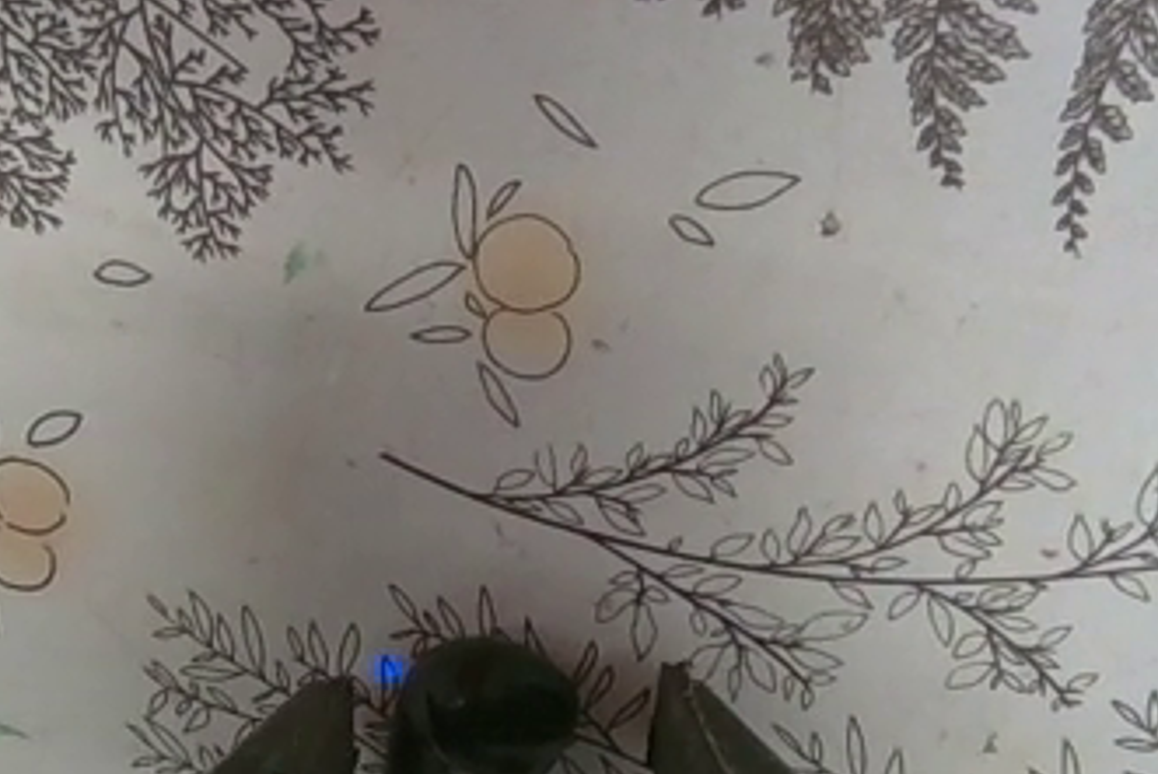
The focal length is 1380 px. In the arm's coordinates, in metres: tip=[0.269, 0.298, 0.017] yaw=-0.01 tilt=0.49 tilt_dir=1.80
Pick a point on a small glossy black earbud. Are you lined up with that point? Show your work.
Small glossy black earbud: at (488, 712)
Spot straight below the gripper: (502, 713)
Offset right in the picture ≈ -0.002 m
Offset up in the picture ≈ 0.000 m
Picture right, in the arm's axes = (cos(yaw), sin(yaw)) = (cos(-0.01), sin(-0.01)) = (1.000, -0.010)
Picture up, in the arm's axes = (-sin(yaw), cos(yaw)) = (0.010, 1.000)
Move = offset right · picture right + offset up · picture up = -0.002 · (1.000, -0.010) + 0.000 · (0.010, 1.000) = (-0.002, 0.000) m
New position = tip + move = (0.269, 0.298) + (-0.002, 0.000) = (0.267, 0.298) m
Distance to move = √((-0.002)² + 0.000²) = 0.002 m
Lined up (within 0.02 m)? 0.002 < 0.02, so yes
